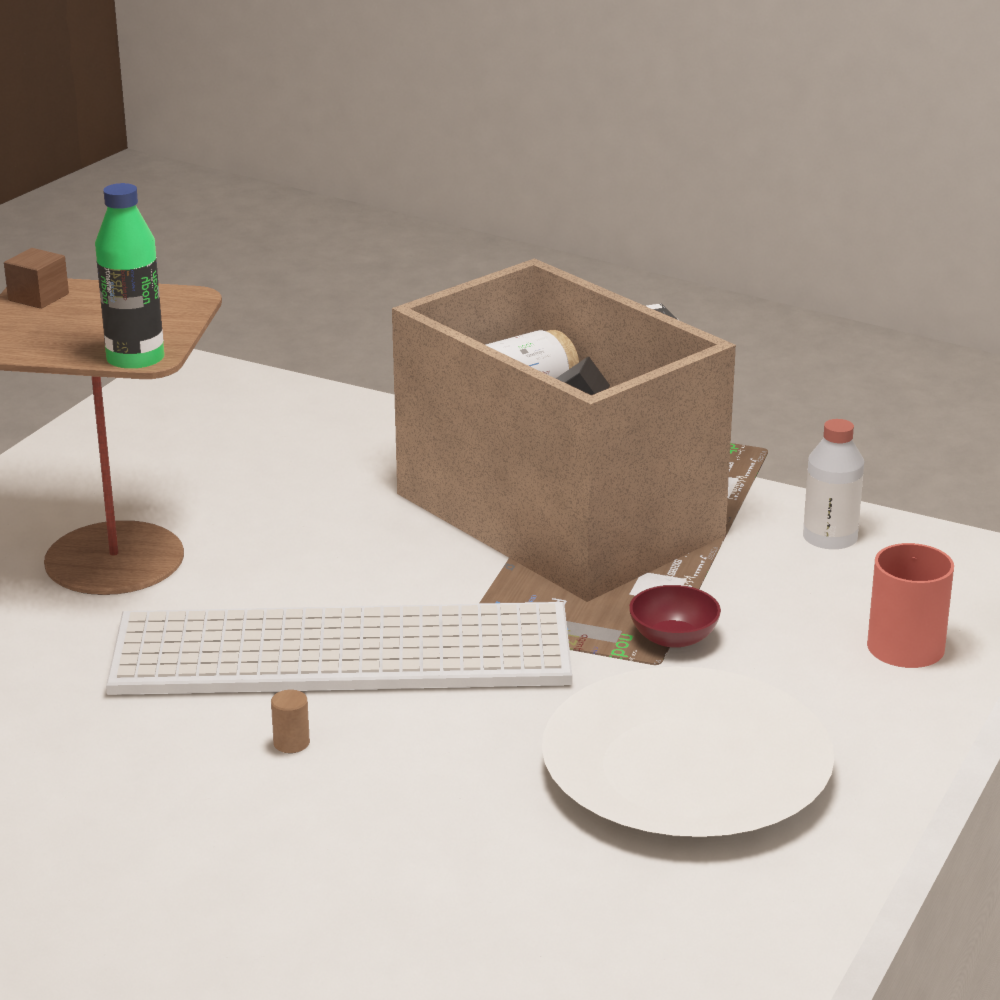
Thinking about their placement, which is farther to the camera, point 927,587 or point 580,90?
point 580,90

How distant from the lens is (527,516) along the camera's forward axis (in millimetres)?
2221

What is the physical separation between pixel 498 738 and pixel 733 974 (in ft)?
1.205

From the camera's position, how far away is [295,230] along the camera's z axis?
524.6 cm

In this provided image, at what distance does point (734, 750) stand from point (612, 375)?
52.6 centimetres

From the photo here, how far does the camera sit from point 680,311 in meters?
4.826

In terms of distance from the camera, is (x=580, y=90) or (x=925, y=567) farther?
(x=580, y=90)

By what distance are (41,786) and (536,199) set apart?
3.353 m

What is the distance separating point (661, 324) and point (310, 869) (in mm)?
725

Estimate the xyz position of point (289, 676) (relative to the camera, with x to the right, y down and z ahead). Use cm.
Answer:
(-19.6, 16.5, 205.1)

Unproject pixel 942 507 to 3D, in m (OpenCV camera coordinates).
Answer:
(0.815, 0.014, 4.049)

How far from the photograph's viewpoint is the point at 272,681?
2047mm

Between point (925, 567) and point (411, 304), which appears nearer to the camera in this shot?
point (925, 567)

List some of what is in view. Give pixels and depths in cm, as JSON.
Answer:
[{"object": "mug", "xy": [910, 605], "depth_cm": 205.7}, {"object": "bowl", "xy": [674, 614], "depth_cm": 215.7}]

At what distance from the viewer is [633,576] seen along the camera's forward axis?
222.7 centimetres

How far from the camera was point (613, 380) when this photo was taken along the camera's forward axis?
2.343 metres

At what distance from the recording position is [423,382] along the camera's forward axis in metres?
2.283

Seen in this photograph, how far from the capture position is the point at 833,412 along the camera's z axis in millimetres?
4392
